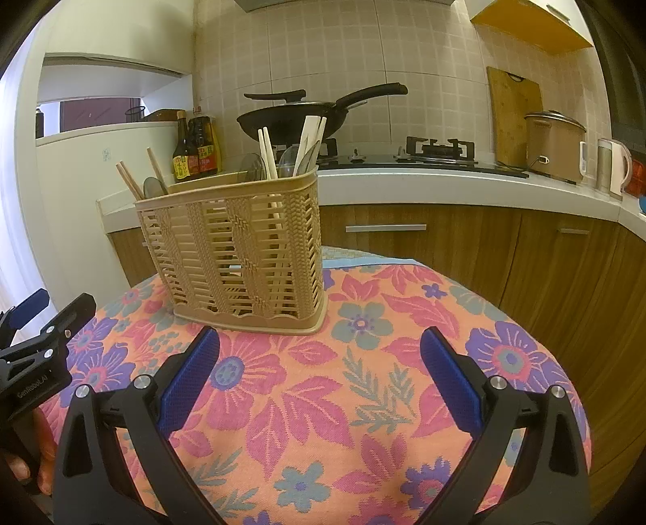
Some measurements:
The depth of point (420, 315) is 0.239 metres.
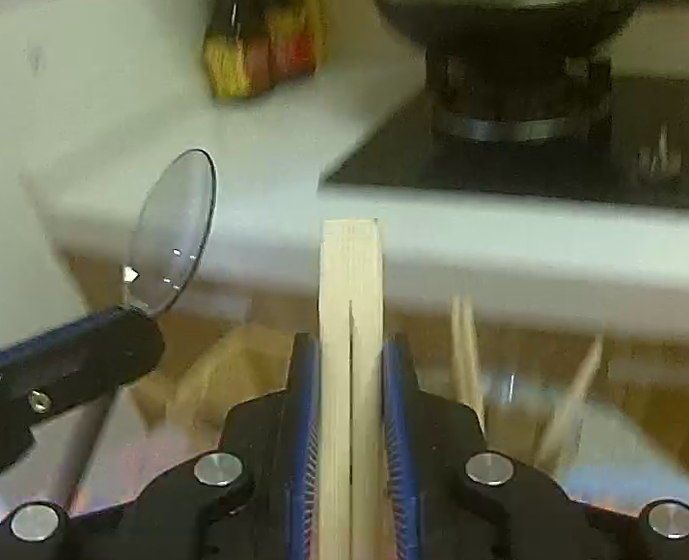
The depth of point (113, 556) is 0.070 metres.
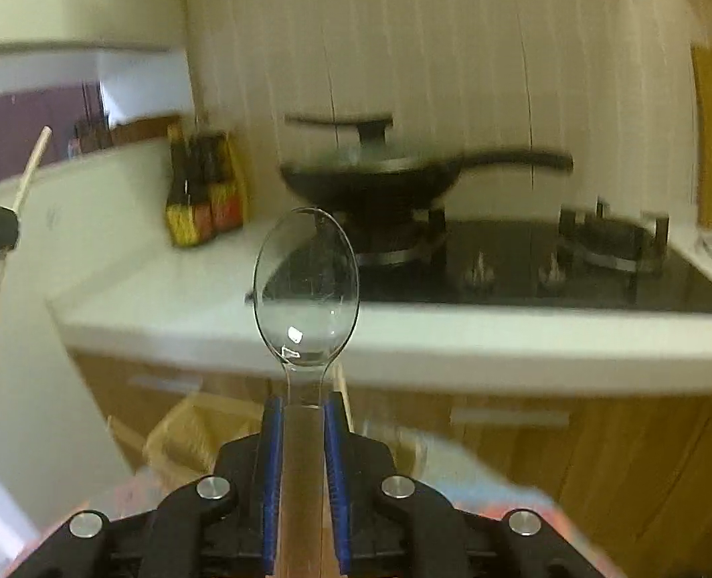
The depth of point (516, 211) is 0.907 metres.
